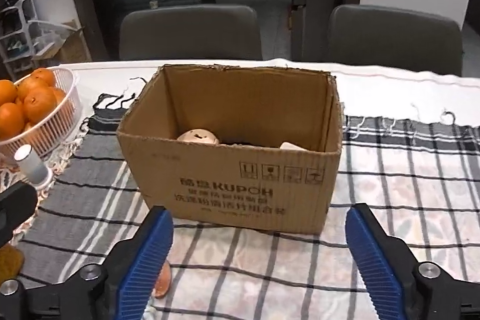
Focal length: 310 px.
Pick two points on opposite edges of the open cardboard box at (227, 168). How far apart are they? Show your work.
Real size ≈ 20.1 cm
Edges: (225, 225), (233, 66)
Size in pixels = √((233 - 225)² + (225 - 66)²) = 159 px
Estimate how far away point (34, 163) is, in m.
0.410
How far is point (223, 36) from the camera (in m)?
0.693
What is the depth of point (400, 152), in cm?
46.6
